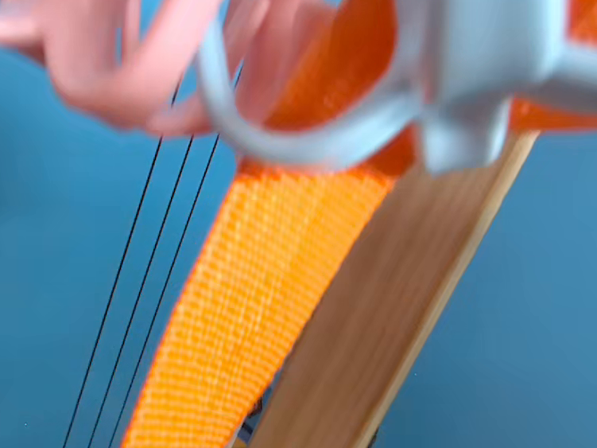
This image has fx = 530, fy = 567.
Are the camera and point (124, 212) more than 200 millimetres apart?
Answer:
Yes
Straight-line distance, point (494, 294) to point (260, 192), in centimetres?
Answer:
55.9 centimetres
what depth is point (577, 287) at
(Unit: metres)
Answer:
0.556 metres
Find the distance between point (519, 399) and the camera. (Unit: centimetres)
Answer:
57.5 centimetres
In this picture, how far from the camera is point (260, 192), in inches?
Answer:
3.1 inches
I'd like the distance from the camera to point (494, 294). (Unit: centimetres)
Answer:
59.0 centimetres
